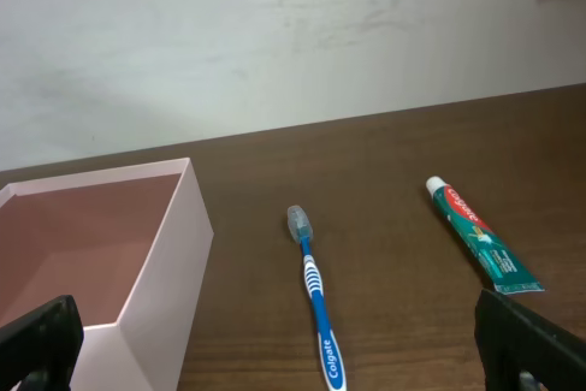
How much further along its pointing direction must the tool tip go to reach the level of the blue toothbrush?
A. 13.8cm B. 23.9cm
B.

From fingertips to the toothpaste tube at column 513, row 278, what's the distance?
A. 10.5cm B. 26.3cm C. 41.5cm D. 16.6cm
B.

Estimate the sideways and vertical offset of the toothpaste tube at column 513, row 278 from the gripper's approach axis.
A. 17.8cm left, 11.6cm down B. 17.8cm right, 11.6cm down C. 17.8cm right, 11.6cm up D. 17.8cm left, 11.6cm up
B.

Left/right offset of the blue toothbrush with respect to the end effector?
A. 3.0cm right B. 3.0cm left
A.

